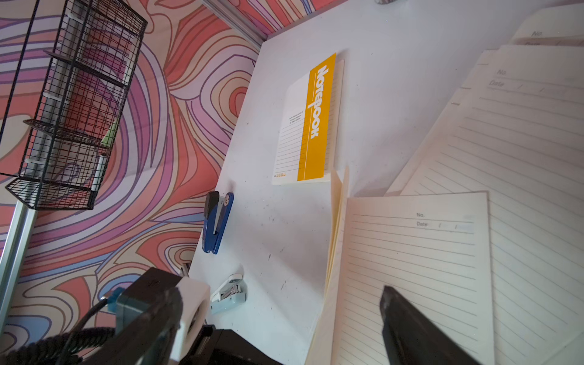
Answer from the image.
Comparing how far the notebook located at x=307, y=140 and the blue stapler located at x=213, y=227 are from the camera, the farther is the blue stapler.
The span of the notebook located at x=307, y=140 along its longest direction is 20.4 cm.
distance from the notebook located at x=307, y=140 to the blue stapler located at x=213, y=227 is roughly 31.9 cm
